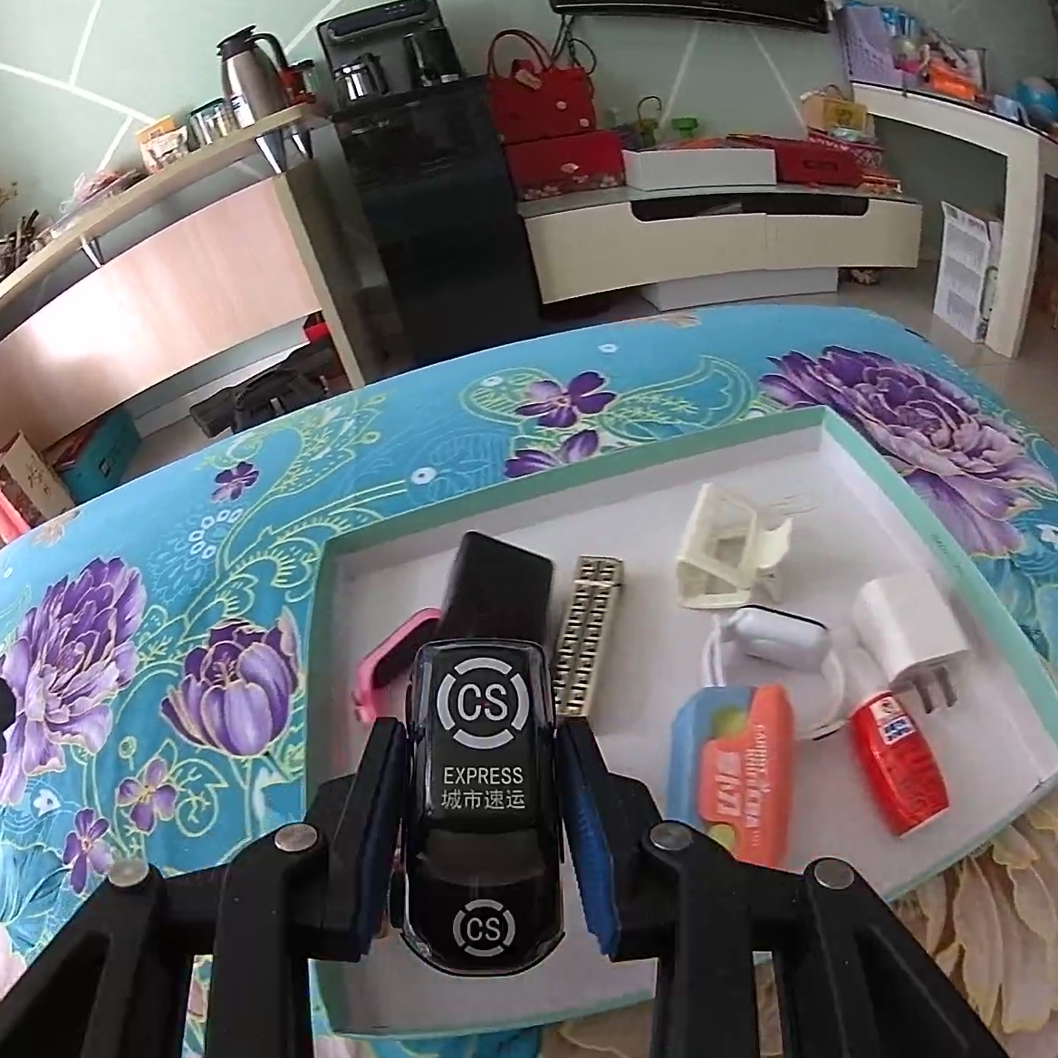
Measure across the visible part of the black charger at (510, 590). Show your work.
True size ≈ 4.1 cm
Edge pixels: (448, 585), (550, 594)
Apparent size = √((550 − 448)² + (594 − 585)²) = 102 px
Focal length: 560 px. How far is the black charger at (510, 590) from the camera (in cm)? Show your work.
Distance = focal length × true size / apparent size = 560 × 4.1 / 102 = 22.5 cm
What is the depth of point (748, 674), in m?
0.203
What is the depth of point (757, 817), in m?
0.143
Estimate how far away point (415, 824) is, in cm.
9.4
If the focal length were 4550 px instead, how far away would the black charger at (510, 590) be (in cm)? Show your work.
Distance = focal length × true size / apparent size = 4550 × 4.1 / 102 = 182.9 cm
